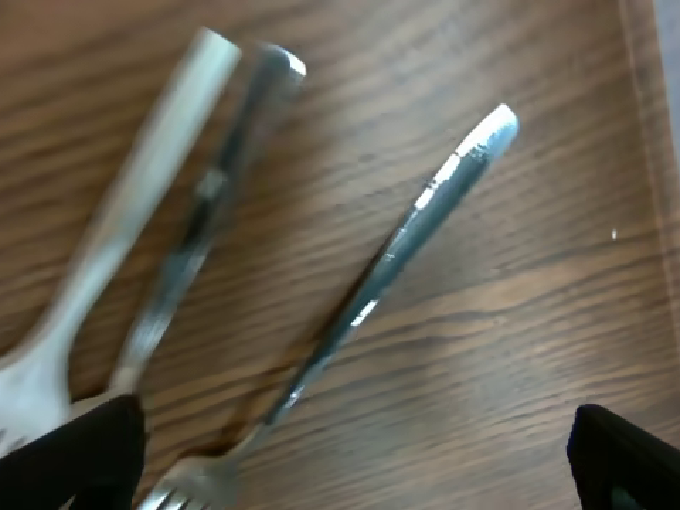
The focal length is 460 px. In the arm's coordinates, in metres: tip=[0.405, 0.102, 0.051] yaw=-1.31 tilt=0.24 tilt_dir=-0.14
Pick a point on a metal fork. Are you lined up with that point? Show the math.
Metal fork: at (196, 486)
Spot straight below the gripper: (340, 315)
Error right in the picture ~ -0.051 m
Error up in the picture ~ -0.064 m
Picture right, in the arm's axes = (cos(yaw), sin(yaw)) = (cos(-1.31), sin(-1.31)) = (0.258, -0.966)
Picture up, in the arm's axes = (-sin(yaw), cos(yaw)) = (0.966, 0.258)
Move = error right * picture right + error up * picture up = -0.051 * (0.258, -0.966) + (-0.064) * (0.966, 0.258) = (-0.075, 0.033) m
Goal = tip + move = (0.405, 0.102) + (-0.075, 0.033) = (0.330, 0.135) m
Distance to move = sqrt((-0.075)**2 + 0.033**2) = 0.082 m
Lined up (within 0.02 m)? 0.082 >= 0.02, so no
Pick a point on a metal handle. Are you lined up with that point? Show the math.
Metal handle: at (278, 72)
Spot straight below the gripper: (340, 315)
Error right in the picture ~ -0.018 m
Error up in the picture ~ 0.075 m
Picture right, in the arm's axes = (cos(yaw), sin(yaw)) = (cos(-1.31), sin(-1.31)) = (0.258, -0.966)
Picture up, in the arm's axes = (-sin(yaw), cos(yaw)) = (0.966, 0.258)
Move = error right * picture right + error up * picture up = -0.018 * (0.258, -0.966) + 0.075 * (0.966, 0.258) = (0.068, 0.037) m
Goal = tip + move = (0.405, 0.102) + (0.068, 0.037) = (0.473, 0.139) m
Distance to move = sqrt(0.068**2 + 0.037**2) = 0.077 m
Lined up (within 0.02 m)? 0.077 >= 0.02, so no
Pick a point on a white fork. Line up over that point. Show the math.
White fork: at (13, 405)
Spot straight below the gripper: (340, 315)
Error right in the picture ~ -0.106 m
Error up in the picture ~ -0.028 m
Picture right, in the arm's axes = (cos(yaw), sin(yaw)) = (cos(-1.31), sin(-1.31)) = (0.258, -0.966)
Picture up, in the arm's axes = (-sin(yaw), cos(yaw)) = (0.966, 0.258)
Move = error right * picture right + error up * picture up = -0.106 * (0.258, -0.966) + (-0.028) * (0.966, 0.258) = (-0.054, 0.095) m
Goal = tip + move = (0.405, 0.102) + (-0.054, 0.095) = (0.351, 0.197) m
Distance to move = sqrt((-0.054)**2 + 0.095**2) = 0.109 m
Already lined up (within 0.02 m)? 0.109 >= 0.02, so no
